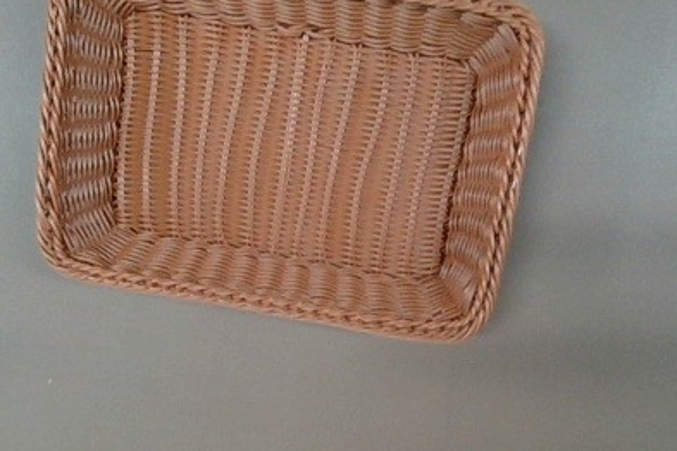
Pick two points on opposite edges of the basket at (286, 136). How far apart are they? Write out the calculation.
Real span ≈ 34.1 cm
Edges: (44, 95), (521, 178)
Span in the image = sqrt((521 - 44)^2 + (178 - 95)^2) = 484 px
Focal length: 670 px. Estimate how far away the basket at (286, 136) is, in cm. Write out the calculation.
Depth = focal length * real span / span in the image = 670 * 34.1 / 484 = 47.2 cm
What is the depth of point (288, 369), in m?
0.563
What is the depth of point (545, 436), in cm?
56.5
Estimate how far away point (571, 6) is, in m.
0.500
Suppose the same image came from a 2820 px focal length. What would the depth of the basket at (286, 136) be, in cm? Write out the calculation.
Depth = focal length * real span / span in the image = 2820 * 34.1 / 484 = 198.7 cm
